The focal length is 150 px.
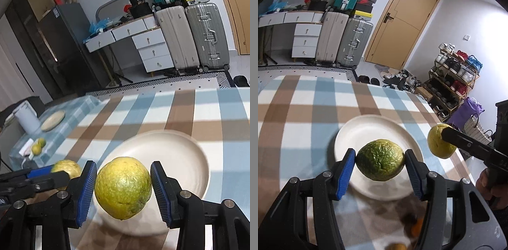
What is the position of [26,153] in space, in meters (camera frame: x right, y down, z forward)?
(-0.548, 0.154, 0.704)

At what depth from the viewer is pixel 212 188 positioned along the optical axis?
0.19 meters

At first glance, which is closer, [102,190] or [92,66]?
[102,190]

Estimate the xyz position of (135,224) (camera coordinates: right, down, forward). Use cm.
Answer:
(1.5, 14.2, 18.4)

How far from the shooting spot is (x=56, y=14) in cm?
147.6

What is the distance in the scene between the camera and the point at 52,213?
0.06 meters

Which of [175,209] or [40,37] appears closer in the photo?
[175,209]

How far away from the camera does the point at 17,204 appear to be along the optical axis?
0.195 ft

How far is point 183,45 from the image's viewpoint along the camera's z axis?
1.34 meters

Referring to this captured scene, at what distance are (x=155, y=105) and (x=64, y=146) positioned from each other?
311mm

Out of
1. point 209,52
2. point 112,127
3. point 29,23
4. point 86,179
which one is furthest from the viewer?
point 29,23

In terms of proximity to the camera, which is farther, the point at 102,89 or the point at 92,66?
the point at 102,89

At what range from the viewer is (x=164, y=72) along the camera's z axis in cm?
170.6

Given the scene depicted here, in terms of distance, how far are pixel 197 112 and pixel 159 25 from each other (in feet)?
4.72

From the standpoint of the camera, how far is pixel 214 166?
213 mm

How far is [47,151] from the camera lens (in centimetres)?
68.5

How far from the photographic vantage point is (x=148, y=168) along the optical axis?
266mm

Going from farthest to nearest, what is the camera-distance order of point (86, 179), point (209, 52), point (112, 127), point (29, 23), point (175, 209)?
point (29, 23)
point (209, 52)
point (112, 127)
point (86, 179)
point (175, 209)

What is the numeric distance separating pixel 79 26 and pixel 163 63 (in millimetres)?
1284

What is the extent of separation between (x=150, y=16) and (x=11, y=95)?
3119 mm

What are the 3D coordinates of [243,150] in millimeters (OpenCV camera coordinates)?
(209, 43, 205)

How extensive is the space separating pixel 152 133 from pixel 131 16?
1837mm

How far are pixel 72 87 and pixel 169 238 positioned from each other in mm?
2552
